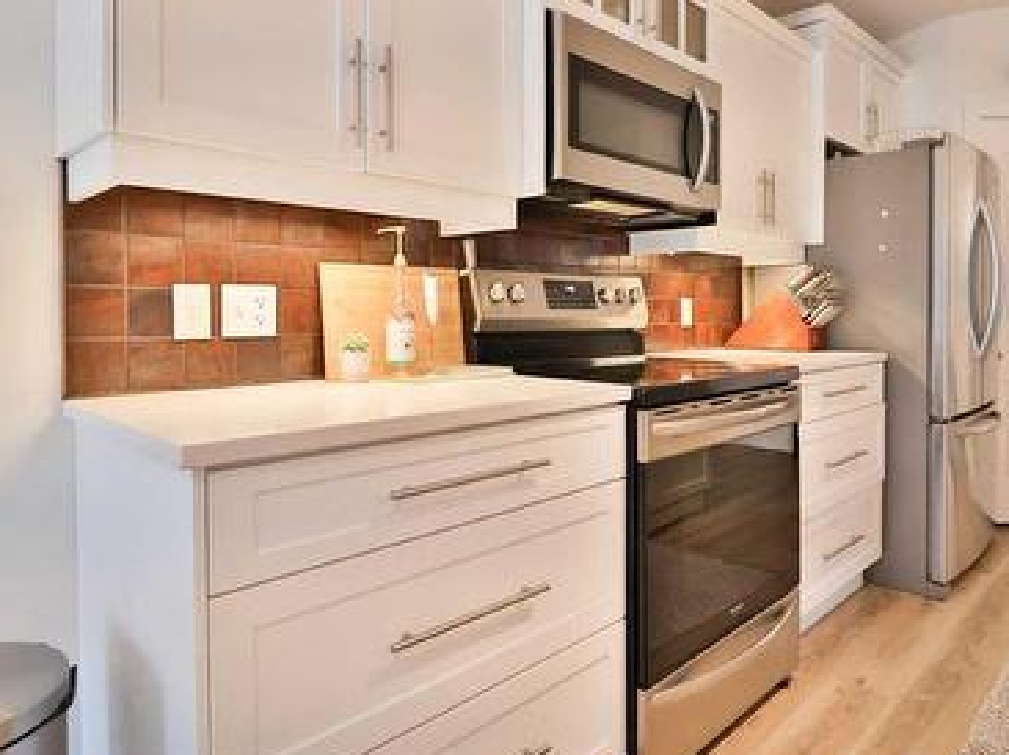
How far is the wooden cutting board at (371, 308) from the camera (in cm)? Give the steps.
Endpoints: (320, 321), (464, 321)
Actual size ~ 34.2 cm
Size in the image = 464 - 320 = 144 px
Focal length ~ 740 px
Depth = focal length * actual size / size in the image = 740 * 34.2 / 144 = 175.8 cm
